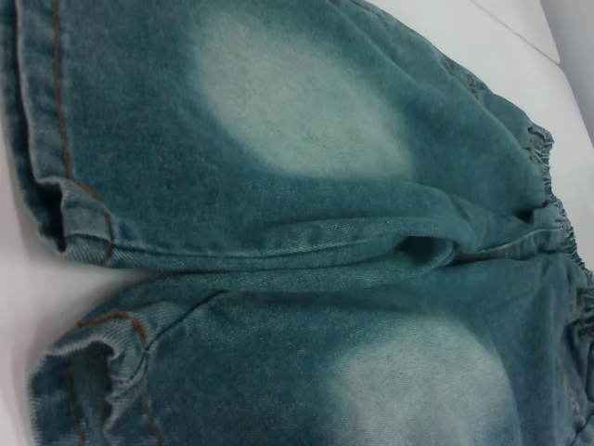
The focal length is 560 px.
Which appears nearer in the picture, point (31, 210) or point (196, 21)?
point (31, 210)

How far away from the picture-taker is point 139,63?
0.781ft

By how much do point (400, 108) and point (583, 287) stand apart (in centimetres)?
26.4

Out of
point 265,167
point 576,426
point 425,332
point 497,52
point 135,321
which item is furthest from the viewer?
point 497,52

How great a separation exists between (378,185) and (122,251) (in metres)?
0.170

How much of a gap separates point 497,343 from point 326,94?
205 mm

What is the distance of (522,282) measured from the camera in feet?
1.388

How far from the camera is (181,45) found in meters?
0.260

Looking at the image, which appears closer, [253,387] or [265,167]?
[253,387]

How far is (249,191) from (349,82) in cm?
13.7

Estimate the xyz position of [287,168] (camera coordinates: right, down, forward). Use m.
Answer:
(-0.002, -0.029, 0.286)

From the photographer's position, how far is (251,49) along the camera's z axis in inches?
11.71

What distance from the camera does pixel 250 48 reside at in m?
0.297

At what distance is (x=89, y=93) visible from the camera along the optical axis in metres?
0.215

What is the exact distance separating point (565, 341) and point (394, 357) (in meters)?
0.262

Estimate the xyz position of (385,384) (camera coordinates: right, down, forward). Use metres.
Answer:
(0.048, 0.080, 0.287)

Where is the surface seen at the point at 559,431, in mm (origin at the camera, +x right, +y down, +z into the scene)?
(196, 150, 417)

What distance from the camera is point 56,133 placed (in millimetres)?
199

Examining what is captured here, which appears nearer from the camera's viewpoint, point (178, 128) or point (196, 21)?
point (178, 128)

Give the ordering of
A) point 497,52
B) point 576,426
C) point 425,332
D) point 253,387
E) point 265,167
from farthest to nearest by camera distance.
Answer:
point 497,52, point 576,426, point 425,332, point 265,167, point 253,387

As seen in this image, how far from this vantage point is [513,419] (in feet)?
1.214

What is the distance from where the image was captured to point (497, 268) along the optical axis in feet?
1.292

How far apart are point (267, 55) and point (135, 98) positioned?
100mm
